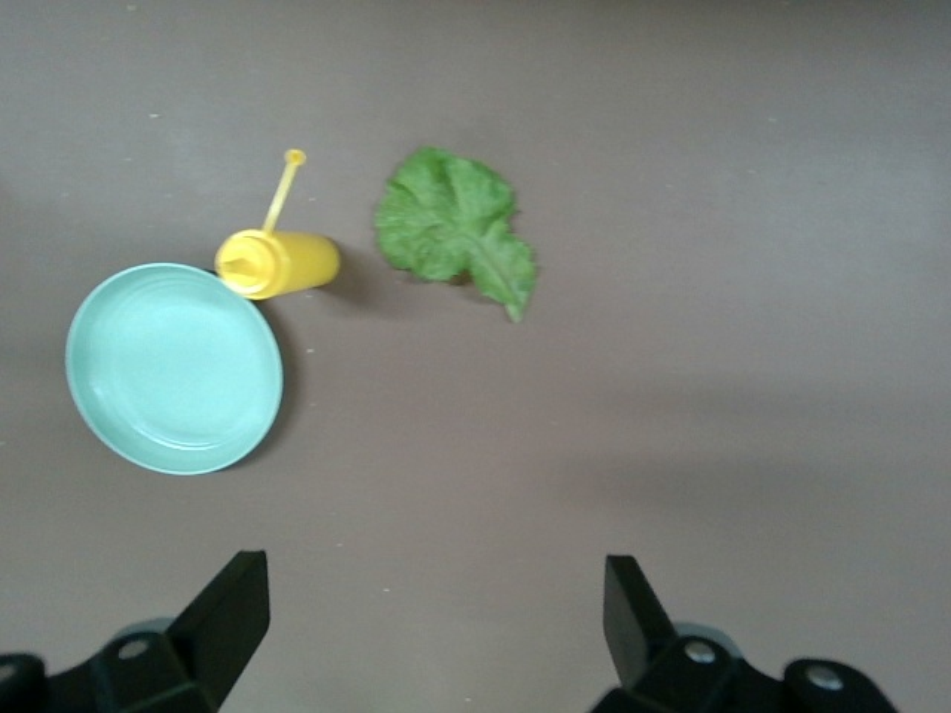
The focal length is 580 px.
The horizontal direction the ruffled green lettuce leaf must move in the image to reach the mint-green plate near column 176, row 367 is left.
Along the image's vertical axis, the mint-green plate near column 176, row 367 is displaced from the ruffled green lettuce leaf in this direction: down.
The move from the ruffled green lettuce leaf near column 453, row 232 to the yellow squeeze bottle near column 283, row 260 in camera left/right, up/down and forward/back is 4.4 inches left, 1.7 inches down and 4.5 inches back.
